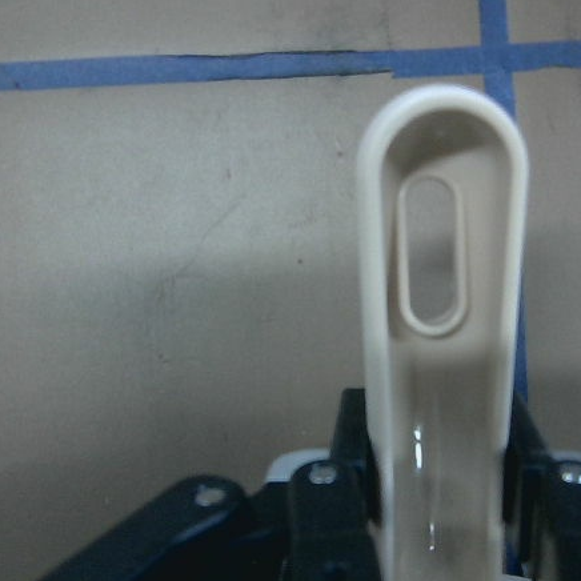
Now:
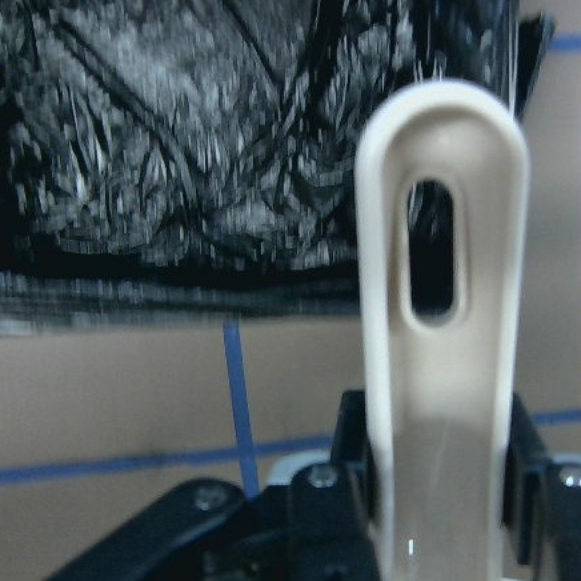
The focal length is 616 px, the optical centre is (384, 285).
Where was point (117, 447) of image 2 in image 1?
[295, 39]
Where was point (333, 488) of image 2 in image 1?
on the gripper
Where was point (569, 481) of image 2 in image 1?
on the gripper
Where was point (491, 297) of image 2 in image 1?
moved
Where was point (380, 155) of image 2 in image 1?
moved
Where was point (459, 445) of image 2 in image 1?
moved
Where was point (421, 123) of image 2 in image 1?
moved
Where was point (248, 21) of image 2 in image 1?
out of view
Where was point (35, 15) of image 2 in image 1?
out of view
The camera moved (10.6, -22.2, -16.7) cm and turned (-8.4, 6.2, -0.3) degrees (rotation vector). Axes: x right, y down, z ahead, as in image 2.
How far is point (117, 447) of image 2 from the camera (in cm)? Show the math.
Match in image 1: (295, 39)
Lens distortion: small
With the camera's turn undone = (295, 39) rotated by (8.4, -6.2, 0.3) degrees = (218, -81)
Shift in y = -81 − 447 = -528 px
Pixels from centre = -81 − 285 = -366 px
Depth = (focal length × move down − pixels from centre × move ahead) / shift = (616 × (-22.2) − (-366) × (-16.7)) / (-528) = (-13675.2 − 6112.2) / (-528) = -19787.4 / (-528) = 37.5 cm
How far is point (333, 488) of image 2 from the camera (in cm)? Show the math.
Match in image 1: it moves with the camera, so can't triangulate
Estimated depth ≈ 10.6 cm
